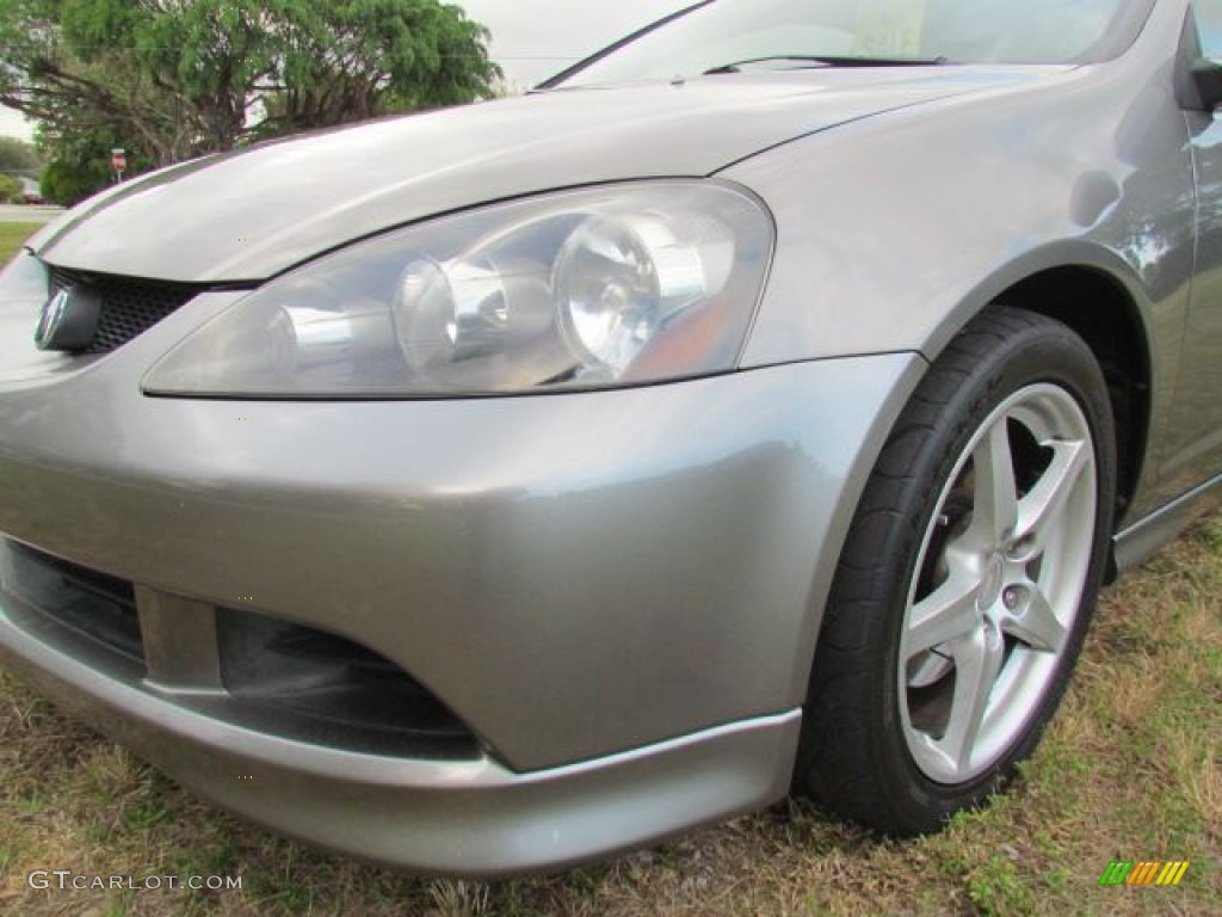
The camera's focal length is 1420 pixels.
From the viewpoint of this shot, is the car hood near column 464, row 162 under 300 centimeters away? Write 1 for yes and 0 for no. 1
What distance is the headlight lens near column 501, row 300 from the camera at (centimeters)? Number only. 138.8
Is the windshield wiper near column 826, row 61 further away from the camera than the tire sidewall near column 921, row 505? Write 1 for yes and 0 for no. 1
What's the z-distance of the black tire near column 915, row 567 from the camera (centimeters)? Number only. 149.2
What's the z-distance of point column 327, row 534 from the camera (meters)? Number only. 1.294
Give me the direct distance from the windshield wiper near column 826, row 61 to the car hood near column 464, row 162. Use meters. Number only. 0.792
